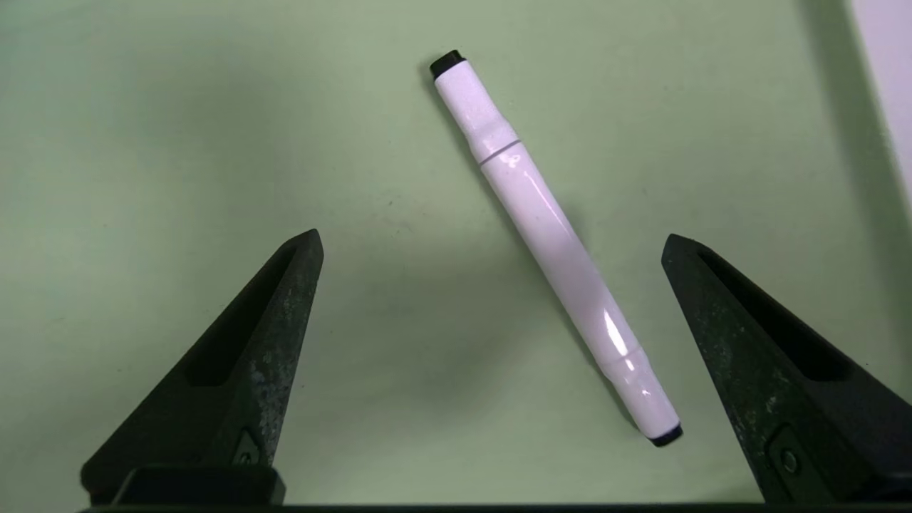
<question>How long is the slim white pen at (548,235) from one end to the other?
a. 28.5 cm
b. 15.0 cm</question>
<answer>b.</answer>
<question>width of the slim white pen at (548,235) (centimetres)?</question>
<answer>1.6 cm.</answer>
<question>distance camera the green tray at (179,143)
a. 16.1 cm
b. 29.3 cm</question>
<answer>a.</answer>
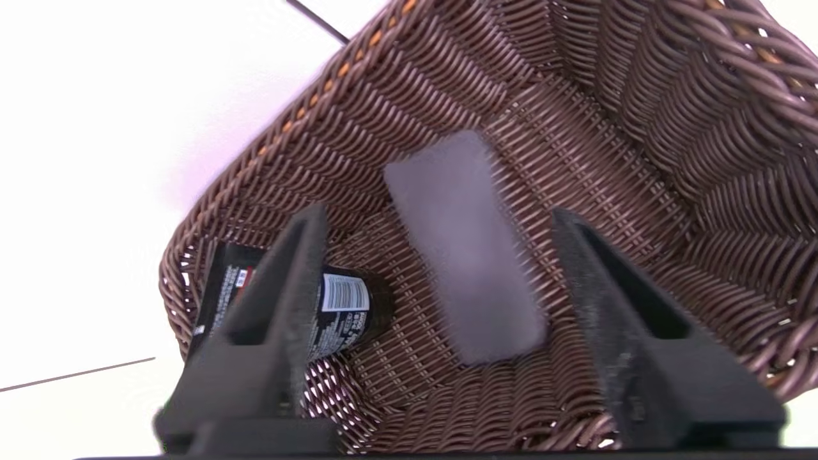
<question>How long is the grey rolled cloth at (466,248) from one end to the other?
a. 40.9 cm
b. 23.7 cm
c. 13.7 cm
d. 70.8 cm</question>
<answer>c.</answer>
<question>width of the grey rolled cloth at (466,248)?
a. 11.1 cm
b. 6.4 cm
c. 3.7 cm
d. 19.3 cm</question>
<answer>b.</answer>
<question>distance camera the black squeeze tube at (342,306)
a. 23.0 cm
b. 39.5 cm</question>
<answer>a.</answer>
